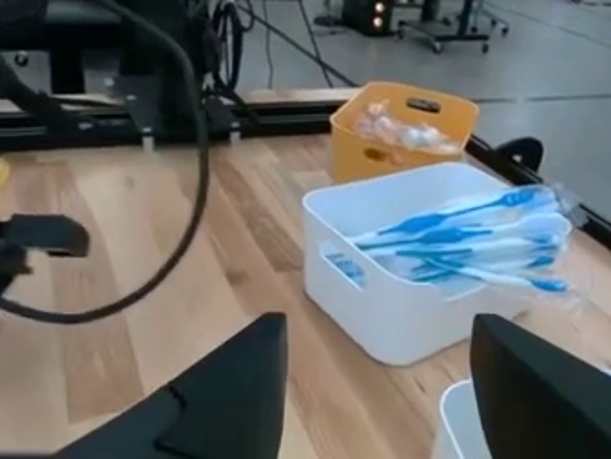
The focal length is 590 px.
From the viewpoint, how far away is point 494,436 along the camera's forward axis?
0.092m

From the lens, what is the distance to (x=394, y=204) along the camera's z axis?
526mm

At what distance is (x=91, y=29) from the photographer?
3.256ft

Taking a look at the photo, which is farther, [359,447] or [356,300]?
[356,300]

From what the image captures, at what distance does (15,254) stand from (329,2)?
617.5cm

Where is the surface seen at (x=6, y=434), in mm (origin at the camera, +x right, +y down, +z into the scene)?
(-175, 120, 347)

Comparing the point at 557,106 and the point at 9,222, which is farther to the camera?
the point at 557,106

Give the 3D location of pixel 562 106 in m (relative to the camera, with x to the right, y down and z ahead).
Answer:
(1.873, -0.895, 4.213)

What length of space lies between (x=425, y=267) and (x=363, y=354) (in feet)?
0.300

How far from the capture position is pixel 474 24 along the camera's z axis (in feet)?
19.277

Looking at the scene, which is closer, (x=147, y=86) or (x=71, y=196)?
(x=71, y=196)

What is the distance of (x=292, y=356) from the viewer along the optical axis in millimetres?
429

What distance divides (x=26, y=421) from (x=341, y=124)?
0.432m

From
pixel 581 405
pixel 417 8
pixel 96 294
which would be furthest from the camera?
pixel 417 8

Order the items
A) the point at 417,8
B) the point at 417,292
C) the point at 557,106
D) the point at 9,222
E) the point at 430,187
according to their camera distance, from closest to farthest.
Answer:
1. the point at 9,222
2. the point at 417,292
3. the point at 430,187
4. the point at 557,106
5. the point at 417,8

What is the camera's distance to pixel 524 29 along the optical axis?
19.293 ft

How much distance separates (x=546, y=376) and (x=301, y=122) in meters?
0.739

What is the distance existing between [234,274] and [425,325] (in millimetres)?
176

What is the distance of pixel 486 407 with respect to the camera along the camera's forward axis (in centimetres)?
9.5

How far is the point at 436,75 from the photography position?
4.557m

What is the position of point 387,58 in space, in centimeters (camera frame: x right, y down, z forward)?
(66.9, -138.4, 478.5)

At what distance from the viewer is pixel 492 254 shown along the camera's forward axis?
451 mm

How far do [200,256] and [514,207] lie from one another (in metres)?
0.271
